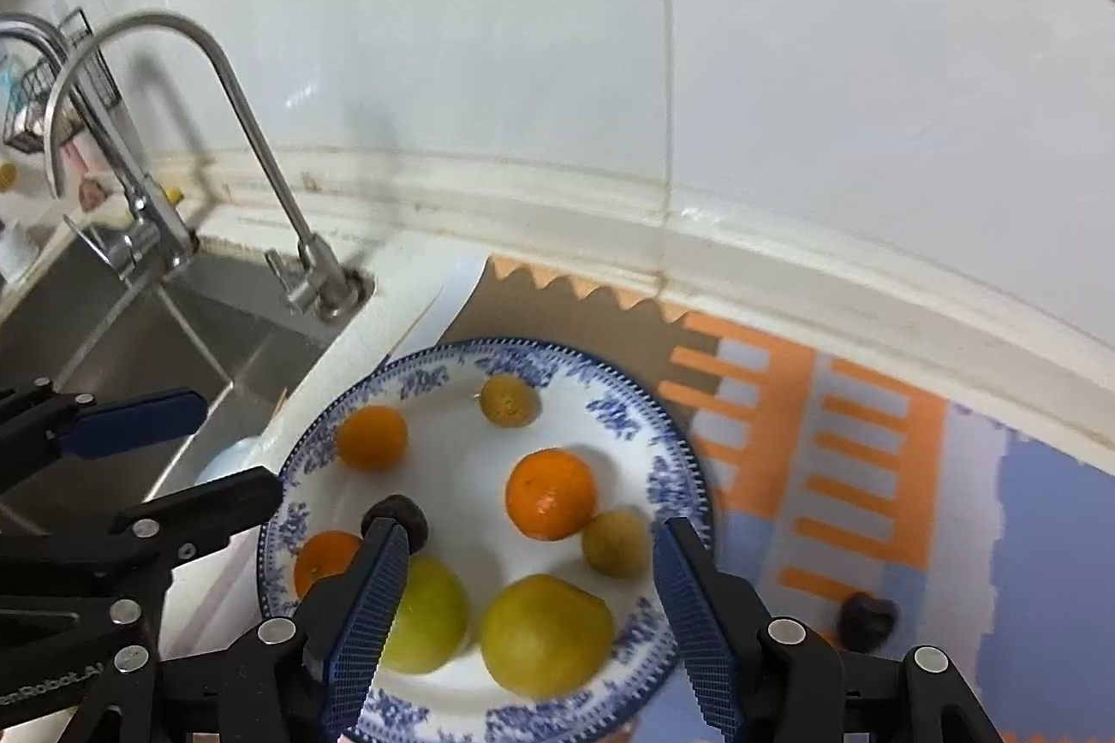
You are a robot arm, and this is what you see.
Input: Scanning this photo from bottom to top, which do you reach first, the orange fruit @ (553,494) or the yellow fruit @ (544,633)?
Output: the yellow fruit
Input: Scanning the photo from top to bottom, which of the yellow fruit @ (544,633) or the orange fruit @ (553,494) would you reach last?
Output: the yellow fruit
